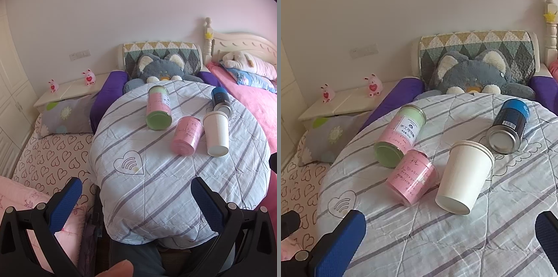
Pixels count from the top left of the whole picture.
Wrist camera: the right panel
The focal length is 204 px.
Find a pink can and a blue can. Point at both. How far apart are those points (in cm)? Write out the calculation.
Pink can: pixel (412, 181), depth ≈ 28.7 cm
Blue can: pixel (508, 126), depth ≈ 33.6 cm
Difference in the image plane ≈ 17.7 cm
Depth difference = 33.6 - 28.7 = 4.9 cm
Distance = sqrt(difference in the image plane^2 + depth difference^2) = sqrt(17.7^2 + 4.9^2) = 18.4 cm
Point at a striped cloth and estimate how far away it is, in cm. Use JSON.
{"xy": [453, 259], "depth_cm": 23.8}
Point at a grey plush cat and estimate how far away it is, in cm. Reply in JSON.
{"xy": [474, 73], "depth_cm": 95.8}
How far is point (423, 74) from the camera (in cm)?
113.4
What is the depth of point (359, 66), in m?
1.395
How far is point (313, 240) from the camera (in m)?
0.732
